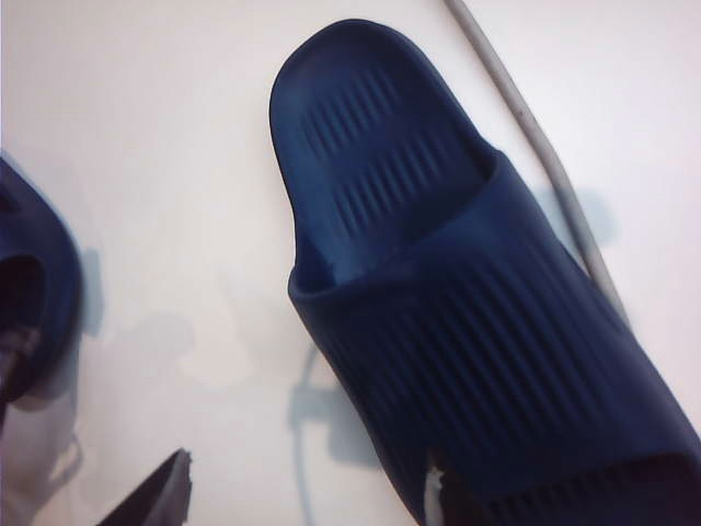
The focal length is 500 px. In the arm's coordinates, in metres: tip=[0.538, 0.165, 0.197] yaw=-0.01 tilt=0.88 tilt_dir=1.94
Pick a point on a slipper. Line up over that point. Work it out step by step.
Slipper: at (475, 350)
Going straight down, the gripper lands at: (434, 426)
Offset right in the image ≈ 0.017 m
Offset up in the image ≈ 0.025 m
Image right, in the arm's axes = (cos(yaw), sin(yaw)) = (cos(-0.01), sin(-0.01)) = (1.000, -0.010)
Image up, in the arm's axes = (-sin(yaw), cos(yaw)) = (0.010, 1.000)
Move = offset right * image right + offset up * image up = 0.017 * (1.000, -0.010) + 0.025 * (0.010, 1.000) = (0.017, 0.025) m
Goal = tip + move = (0.538, 0.165) + (0.017, 0.025) = (0.555, 0.190) m
Distance to move = sqrt(0.017^2 + 0.025^2) = 0.030 m
Lined up before the move (within 0.02 m)? 0.030 >= 0.02, so no
